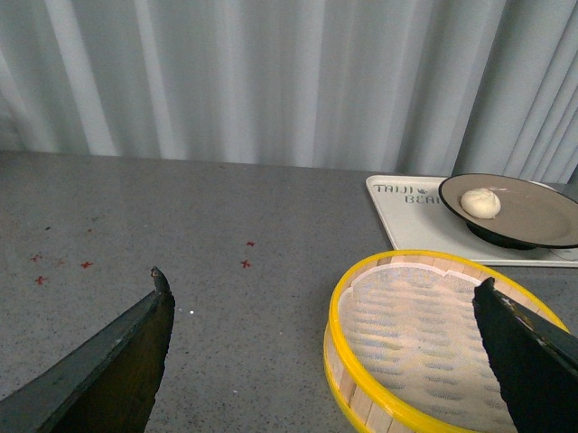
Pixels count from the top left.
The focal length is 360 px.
### Q: distance between the plate at 536,216 and the steamer basket at 374,409? I need it in millimetres. No need to be exact. Reply in plain English.
Just about 498 millimeters.

### Width across the cream-white bun, please. I need it in millimetres. No need to be exact. Reply in plain English.
About 61 millimeters.

